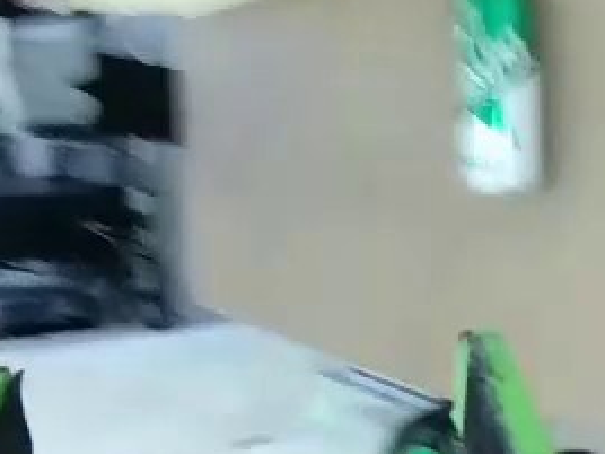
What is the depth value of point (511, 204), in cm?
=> Around 56.3 cm.
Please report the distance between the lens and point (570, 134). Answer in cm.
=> Around 51.2 cm.
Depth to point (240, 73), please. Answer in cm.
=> Around 82.8 cm.
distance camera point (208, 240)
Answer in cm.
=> Around 91.7 cm.
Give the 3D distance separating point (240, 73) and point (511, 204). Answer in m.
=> Around 0.368 m.
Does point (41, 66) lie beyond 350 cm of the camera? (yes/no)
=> No.
